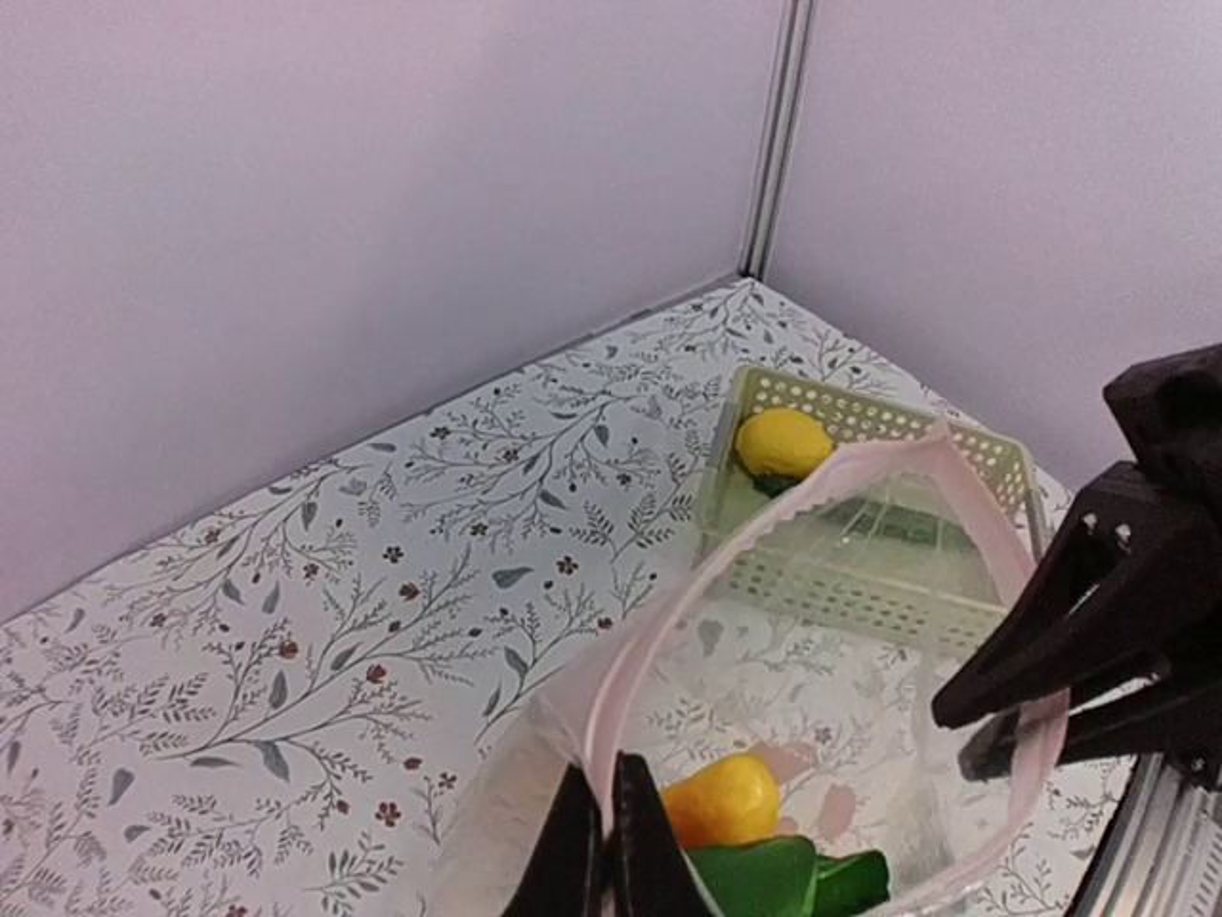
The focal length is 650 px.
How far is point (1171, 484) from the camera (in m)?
0.12
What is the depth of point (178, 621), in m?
0.44
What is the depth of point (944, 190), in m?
0.65
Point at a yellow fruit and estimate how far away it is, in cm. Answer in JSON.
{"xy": [783, 440], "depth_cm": 55.7}
